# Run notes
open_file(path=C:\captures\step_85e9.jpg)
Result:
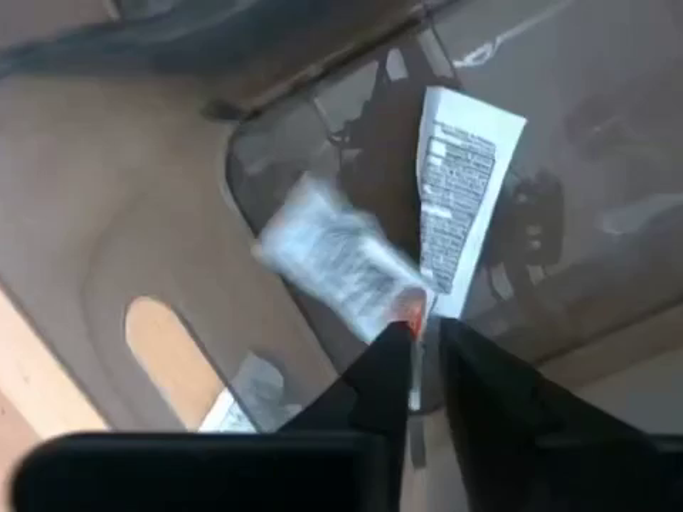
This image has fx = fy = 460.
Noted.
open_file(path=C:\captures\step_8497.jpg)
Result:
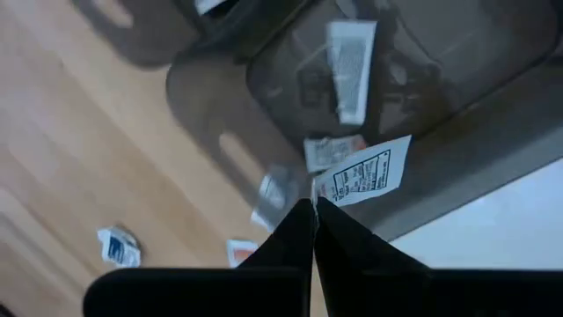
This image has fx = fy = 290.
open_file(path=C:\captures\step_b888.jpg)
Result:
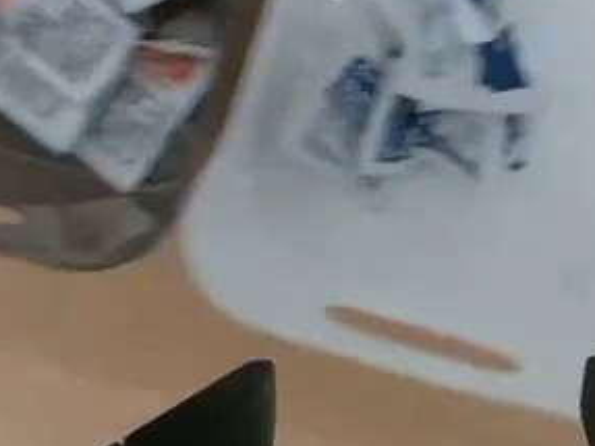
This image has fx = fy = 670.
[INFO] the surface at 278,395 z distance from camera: 0.25m
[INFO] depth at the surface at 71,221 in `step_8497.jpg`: 0.32m
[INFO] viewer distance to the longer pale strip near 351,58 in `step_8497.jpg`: 0.18m
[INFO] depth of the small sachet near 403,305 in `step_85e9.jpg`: 0.14m
